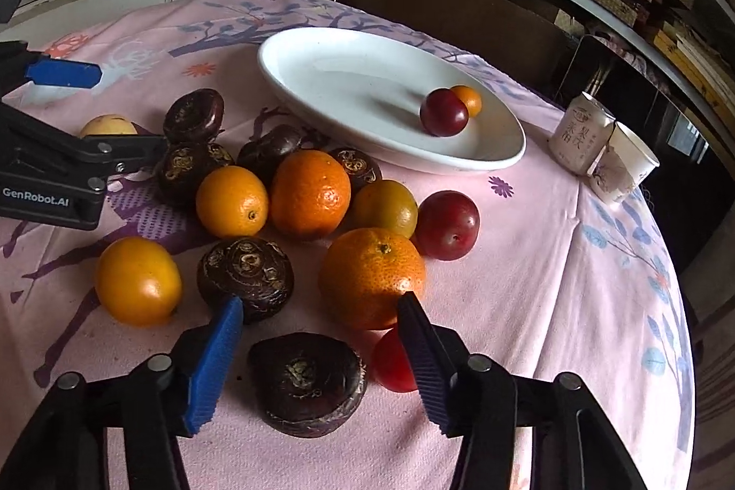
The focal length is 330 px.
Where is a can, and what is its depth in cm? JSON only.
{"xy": [581, 135], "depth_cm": 28.2}
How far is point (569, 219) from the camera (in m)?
0.241
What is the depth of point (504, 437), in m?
0.047
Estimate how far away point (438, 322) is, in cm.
15.5
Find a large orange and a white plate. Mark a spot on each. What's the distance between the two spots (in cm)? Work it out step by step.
Large orange: pixel (370, 265), depth: about 12.8 cm
White plate: pixel (361, 86), depth: about 30.5 cm
Offset across the image: about 14.8 cm
Depth offset = 30.5 - 12.8 = 17.7 cm
Total distance = sqrt(offset across the image^2 + depth offset^2) = sqrt(14.8^2 + 17.7^2) = 23.1 cm
